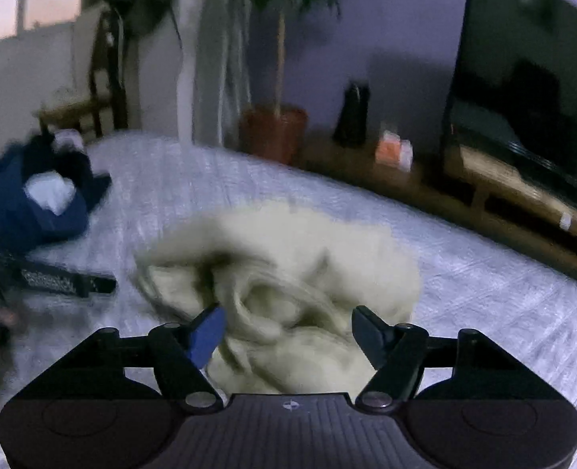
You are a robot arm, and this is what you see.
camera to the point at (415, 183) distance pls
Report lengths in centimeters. Roughly 86.5 cm from the viewpoint.
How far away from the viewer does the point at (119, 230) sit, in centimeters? I'd say 32.7 cm.
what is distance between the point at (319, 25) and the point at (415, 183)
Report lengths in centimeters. That's roughly 81.7 cm.
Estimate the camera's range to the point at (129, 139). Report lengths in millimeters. It's about 606 mm away.
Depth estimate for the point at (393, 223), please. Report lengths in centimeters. It's roughly 40.9 cm from the lens.
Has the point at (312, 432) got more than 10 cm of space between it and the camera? No.
